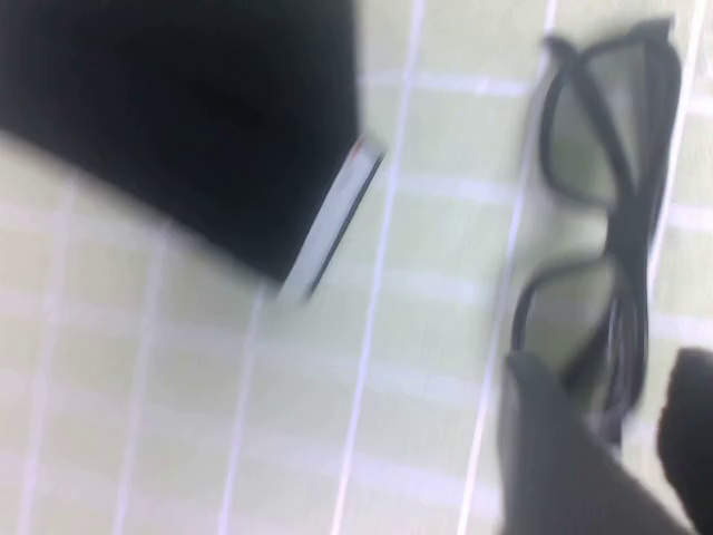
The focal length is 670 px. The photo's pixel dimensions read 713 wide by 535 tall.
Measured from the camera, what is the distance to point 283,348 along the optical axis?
285 mm

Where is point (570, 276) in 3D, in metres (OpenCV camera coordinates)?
(0.079, -0.002, 0.246)

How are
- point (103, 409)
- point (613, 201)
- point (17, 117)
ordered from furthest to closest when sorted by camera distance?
1. point (103, 409)
2. point (17, 117)
3. point (613, 201)

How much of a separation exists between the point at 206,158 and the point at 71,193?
100mm

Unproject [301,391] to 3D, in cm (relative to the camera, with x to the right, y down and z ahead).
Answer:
(-2.2, 4.6, 28.3)

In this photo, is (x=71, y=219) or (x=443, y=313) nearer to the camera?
(x=443, y=313)

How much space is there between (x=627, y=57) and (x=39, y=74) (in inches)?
8.69

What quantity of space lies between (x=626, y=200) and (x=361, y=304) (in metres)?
0.107

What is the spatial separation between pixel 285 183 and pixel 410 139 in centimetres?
5.9

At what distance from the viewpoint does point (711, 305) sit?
0.242 metres

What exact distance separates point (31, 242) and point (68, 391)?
2.84 inches

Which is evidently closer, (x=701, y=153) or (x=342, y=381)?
(x=701, y=153)

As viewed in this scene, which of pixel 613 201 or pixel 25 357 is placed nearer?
pixel 613 201

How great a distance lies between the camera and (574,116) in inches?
9.81

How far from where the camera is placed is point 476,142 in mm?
261

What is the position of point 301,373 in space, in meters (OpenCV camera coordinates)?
(-0.022, 0.039, 0.283)

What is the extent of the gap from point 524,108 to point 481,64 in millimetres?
24

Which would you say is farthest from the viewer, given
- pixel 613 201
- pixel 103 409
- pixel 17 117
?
pixel 103 409

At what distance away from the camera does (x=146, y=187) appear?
25.4cm

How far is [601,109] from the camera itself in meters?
0.248

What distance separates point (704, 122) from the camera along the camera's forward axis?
0.788 ft

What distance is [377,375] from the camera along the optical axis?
0.902 ft

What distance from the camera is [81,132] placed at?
0.260 metres
